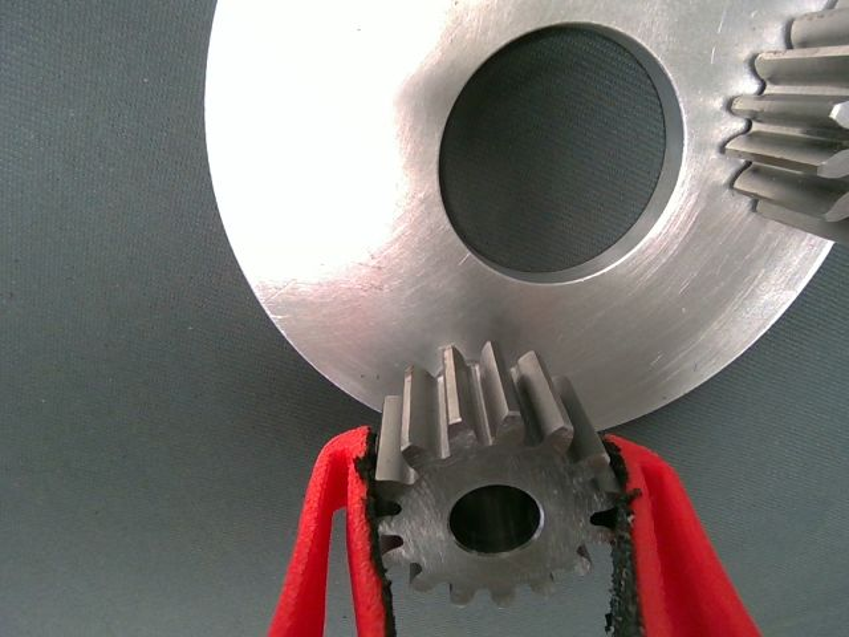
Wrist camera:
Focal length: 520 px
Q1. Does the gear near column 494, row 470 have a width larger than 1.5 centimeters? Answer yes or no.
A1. yes

